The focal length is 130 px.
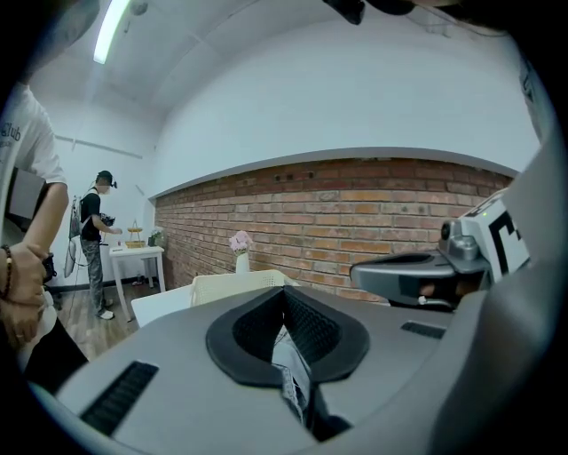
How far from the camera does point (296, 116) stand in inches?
21.44

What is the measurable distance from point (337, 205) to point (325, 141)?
293mm

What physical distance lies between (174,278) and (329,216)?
191.1 cm

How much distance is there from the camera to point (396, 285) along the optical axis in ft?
0.28

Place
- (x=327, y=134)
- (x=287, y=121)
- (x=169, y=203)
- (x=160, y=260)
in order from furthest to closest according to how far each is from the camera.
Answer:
(x=169, y=203) → (x=160, y=260) → (x=287, y=121) → (x=327, y=134)

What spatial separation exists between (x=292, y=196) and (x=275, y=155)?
22.8 centimetres

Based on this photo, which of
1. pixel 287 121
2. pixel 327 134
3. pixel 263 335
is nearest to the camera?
pixel 263 335

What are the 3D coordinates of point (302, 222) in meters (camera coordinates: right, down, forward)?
(0.102, -0.011, 0.681)

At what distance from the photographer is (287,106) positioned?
56.5 cm

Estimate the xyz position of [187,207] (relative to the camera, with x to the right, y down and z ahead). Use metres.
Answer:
(-0.967, -0.177, 1.198)

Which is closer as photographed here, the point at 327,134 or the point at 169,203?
the point at 327,134

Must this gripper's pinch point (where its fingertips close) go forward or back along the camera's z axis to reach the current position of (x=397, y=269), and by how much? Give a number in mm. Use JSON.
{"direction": "back", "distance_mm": 22}

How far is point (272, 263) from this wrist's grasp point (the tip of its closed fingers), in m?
0.67

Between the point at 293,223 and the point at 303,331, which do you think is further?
the point at 293,223

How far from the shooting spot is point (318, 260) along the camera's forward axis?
2.093ft

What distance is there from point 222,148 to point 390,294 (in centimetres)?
100.9

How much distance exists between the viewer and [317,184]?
652 millimetres

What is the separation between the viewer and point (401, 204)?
1.570ft

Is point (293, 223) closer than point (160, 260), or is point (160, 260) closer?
point (293, 223)

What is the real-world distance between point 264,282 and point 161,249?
1.49m

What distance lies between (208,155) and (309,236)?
0.90m

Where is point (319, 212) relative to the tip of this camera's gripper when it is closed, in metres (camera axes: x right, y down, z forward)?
(0.173, -0.113, 0.536)

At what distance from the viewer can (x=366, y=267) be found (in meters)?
0.11

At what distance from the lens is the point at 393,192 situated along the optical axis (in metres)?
0.49

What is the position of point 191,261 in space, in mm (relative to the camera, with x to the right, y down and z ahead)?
(-898, 365, 1148)

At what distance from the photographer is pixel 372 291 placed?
103 millimetres

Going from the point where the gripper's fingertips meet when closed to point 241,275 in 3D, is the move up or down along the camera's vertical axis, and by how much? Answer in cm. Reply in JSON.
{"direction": "down", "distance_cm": 16.7}
